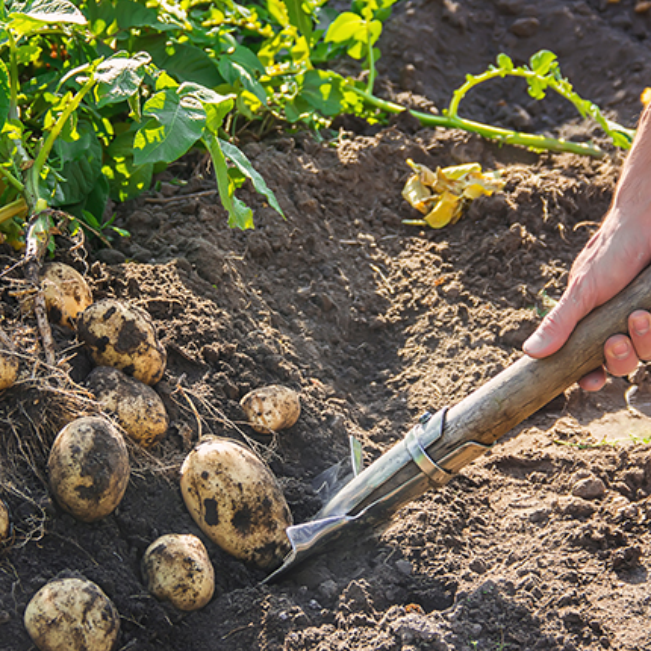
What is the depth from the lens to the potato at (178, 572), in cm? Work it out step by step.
Opposite edges: (178, 533), (178, 610)
Actual size across the line of sight ≈ 19.6 cm
Size in pixels = 610 − 533 = 77 px
Focal length ≈ 810 px
Depth = focal length × actual size / size in pixels = 810 × 19.6 / 77 = 206.2 cm
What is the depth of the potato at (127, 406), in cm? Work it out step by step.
Opposite edges: (97, 366), (162, 438)
Actual size across the line of sight ≈ 27.5 cm
Size in pixels = √((162 − 97)² + (438 − 366)²) = 97 px
Depth = focal length × actual size / size in pixels = 810 × 27.5 / 97 = 229.6 cm
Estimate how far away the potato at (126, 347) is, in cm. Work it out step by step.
Opposite edges: (76, 321), (166, 355)
Actual size across the line of sight ≈ 28.1 cm
Size in pixels = √((166 − 76)² + (355 − 321)²) = 96 px
Depth = focal length × actual size / size in pixels = 810 × 28.1 / 96 = 237.1 cm
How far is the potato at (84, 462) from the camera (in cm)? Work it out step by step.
Opposite edges: (89, 416), (89, 522)
Actual size across the line of sight ≈ 27.3 cm
Size in pixels = 522 − 416 = 106 px
Depth = focal length × actual size / size in pixels = 810 × 27.3 / 106 = 208.6 cm
